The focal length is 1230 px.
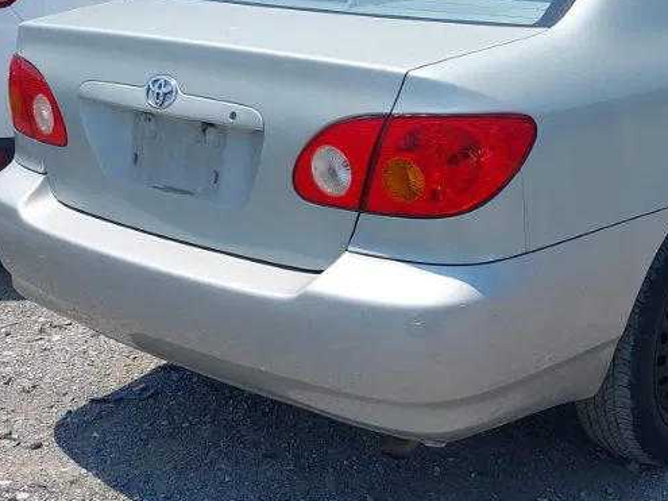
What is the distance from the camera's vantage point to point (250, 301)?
9.53 feet

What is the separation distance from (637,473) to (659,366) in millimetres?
353

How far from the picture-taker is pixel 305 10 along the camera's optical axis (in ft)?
11.1

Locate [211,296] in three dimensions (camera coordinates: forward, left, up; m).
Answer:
(2.99, 0.29, -0.11)

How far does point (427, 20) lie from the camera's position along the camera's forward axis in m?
3.14

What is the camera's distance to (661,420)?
3331 mm

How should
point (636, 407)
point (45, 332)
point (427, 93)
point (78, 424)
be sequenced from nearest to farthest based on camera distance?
1. point (427, 93)
2. point (636, 407)
3. point (78, 424)
4. point (45, 332)

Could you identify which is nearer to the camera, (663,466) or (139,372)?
(663,466)

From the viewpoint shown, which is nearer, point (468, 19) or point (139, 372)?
point (468, 19)

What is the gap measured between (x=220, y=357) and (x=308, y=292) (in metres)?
0.35

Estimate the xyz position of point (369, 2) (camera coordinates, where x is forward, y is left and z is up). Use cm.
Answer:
(339, -10, 69)

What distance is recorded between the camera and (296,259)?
9.51 ft

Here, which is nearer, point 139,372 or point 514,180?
point 514,180

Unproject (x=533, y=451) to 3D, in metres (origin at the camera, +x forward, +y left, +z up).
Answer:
(3.63, -0.59, -0.59)

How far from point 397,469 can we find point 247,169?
1.11 meters

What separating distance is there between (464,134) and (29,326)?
260cm

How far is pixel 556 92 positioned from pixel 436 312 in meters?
0.60

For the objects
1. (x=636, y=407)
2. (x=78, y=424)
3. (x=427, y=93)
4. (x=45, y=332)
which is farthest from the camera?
(x=45, y=332)

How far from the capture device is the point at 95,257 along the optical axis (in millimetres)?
3276

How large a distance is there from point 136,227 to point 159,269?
21 cm

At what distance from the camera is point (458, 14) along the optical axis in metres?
3.18

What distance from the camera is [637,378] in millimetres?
3174

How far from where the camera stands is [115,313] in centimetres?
327
